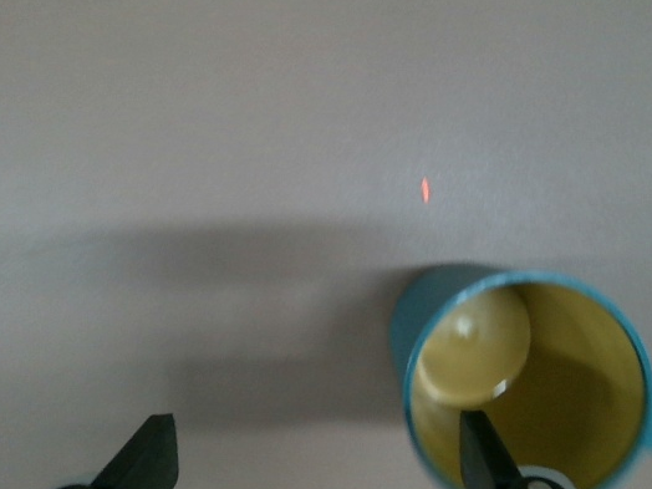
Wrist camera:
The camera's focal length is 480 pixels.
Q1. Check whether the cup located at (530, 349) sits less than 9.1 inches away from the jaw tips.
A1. yes

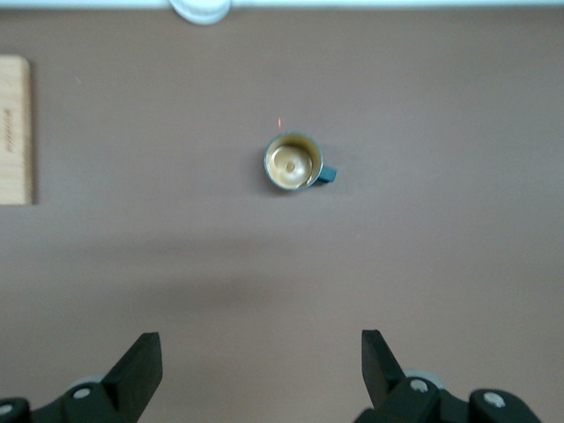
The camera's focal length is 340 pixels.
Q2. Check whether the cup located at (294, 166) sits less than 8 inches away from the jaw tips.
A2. no

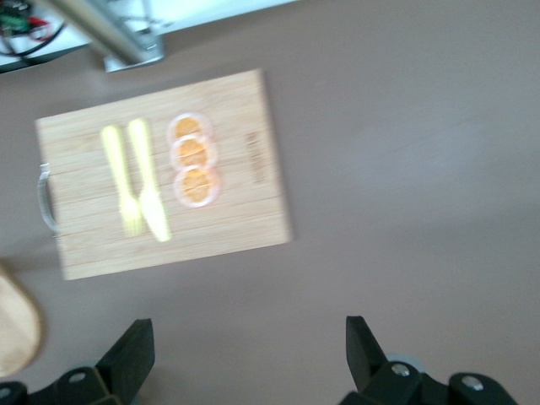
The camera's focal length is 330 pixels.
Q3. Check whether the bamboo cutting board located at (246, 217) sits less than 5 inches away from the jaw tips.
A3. no

